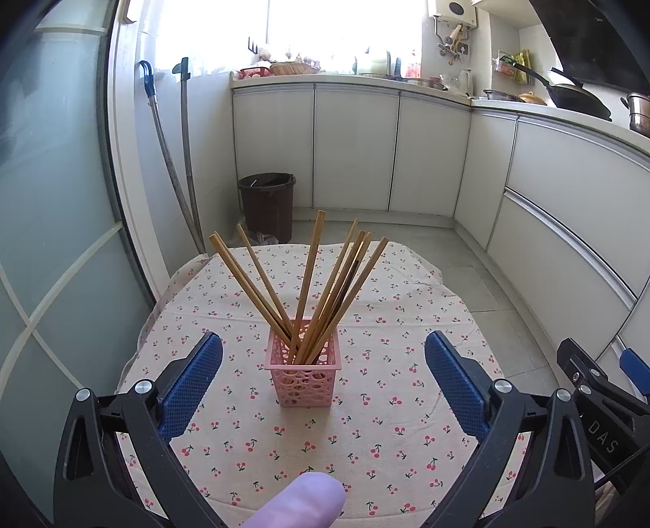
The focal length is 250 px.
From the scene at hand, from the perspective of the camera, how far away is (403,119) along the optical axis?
1023mm

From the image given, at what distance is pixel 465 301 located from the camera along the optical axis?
851 millimetres

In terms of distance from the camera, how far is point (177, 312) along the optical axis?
0.42 m

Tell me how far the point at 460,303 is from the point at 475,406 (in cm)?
47.1

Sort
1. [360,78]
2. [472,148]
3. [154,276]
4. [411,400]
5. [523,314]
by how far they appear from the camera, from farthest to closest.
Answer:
[472,148] > [360,78] > [523,314] > [154,276] > [411,400]

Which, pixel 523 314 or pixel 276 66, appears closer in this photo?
pixel 523 314

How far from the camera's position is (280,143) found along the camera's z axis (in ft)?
3.63

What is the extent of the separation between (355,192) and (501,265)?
800 mm

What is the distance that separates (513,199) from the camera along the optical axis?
76.7 centimetres

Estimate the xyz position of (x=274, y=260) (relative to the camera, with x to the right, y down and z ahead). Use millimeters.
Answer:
(-115, -11, 565)

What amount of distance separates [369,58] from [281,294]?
5.126ft

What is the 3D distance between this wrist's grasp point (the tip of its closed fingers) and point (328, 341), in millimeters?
174

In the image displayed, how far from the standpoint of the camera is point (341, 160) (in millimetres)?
1156

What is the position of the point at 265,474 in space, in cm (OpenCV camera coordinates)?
(-6.9, 24.1, 20.7)

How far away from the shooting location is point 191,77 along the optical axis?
590mm

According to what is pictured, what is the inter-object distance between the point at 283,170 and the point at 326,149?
0.780ft

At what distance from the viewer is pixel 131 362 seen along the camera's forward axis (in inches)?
12.20

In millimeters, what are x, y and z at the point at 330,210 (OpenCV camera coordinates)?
(30, -293, 1316)

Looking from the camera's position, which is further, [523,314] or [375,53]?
[375,53]

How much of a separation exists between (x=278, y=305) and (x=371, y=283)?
263 mm

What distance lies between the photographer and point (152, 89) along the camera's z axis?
0.39 meters

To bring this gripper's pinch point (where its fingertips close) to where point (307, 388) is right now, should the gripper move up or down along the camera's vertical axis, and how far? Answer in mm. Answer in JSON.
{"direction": "down", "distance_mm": 106}

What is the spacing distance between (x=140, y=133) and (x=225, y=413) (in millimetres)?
626

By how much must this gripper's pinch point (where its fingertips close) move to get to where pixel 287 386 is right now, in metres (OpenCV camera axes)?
(-0.042, 0.102, 0.127)

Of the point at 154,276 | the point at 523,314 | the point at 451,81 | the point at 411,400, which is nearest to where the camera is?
the point at 411,400

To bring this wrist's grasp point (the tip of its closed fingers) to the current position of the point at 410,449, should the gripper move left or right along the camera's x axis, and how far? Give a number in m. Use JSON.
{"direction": "right", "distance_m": 0.105}

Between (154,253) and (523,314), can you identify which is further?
(523,314)
